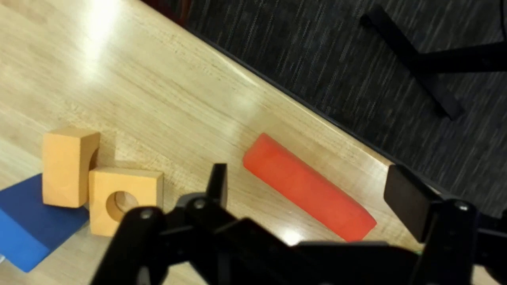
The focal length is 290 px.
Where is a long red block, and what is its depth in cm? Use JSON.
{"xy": [309, 189], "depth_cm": 30.0}
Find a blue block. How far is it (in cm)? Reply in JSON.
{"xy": [36, 221], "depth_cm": 28.3}
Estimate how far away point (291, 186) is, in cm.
29.9
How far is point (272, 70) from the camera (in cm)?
134.0
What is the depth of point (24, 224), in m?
0.273
